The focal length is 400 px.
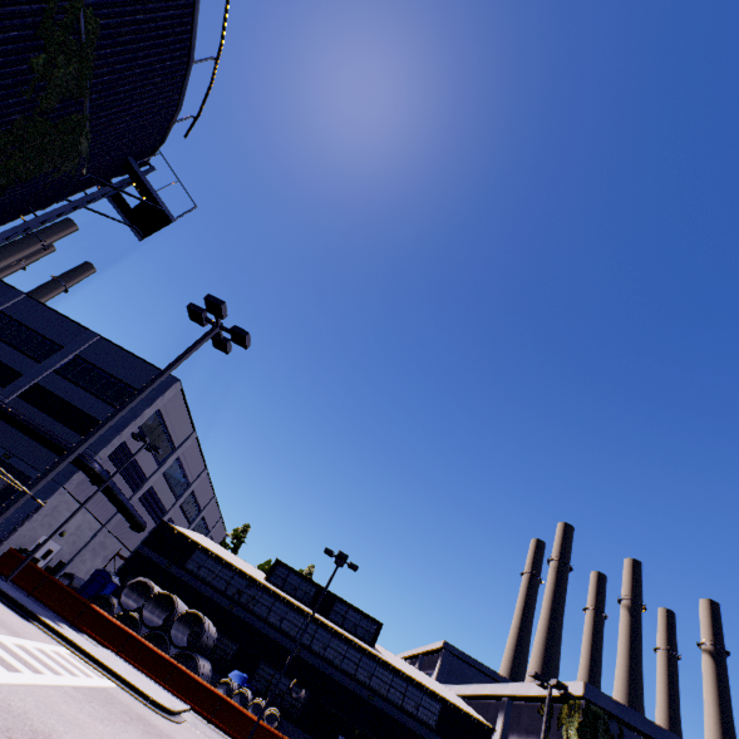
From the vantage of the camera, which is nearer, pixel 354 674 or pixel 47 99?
pixel 47 99

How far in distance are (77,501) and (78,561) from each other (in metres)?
6.67

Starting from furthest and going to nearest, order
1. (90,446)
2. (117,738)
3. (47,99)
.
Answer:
(90,446)
(117,738)
(47,99)

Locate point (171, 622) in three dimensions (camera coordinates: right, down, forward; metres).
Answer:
(-11.93, 15.25, 23.90)

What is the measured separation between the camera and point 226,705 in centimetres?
2056

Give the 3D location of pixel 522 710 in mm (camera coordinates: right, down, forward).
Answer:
(11041, 24719, 28865)

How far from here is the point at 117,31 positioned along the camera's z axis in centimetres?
824

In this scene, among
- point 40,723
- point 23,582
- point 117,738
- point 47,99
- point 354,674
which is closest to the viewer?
point 47,99

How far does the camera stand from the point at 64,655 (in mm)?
15494

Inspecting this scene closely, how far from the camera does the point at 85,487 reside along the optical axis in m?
27.2

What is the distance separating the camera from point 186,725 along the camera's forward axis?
17435mm

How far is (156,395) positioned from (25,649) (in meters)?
18.9

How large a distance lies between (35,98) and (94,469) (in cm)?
2376

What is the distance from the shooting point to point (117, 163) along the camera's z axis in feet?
38.8

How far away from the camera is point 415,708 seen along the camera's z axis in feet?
95.1

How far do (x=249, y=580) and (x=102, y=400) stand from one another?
58.5 ft

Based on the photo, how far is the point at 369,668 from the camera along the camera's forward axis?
98.3 ft

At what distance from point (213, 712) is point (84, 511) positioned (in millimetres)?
16418

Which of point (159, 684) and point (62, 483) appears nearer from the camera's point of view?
point (159, 684)

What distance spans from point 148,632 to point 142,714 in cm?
998

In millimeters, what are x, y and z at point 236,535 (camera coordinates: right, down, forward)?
(-19505, 24307, 58386)

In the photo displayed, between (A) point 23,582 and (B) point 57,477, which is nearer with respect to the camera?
(A) point 23,582

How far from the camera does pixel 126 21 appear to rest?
27.1ft
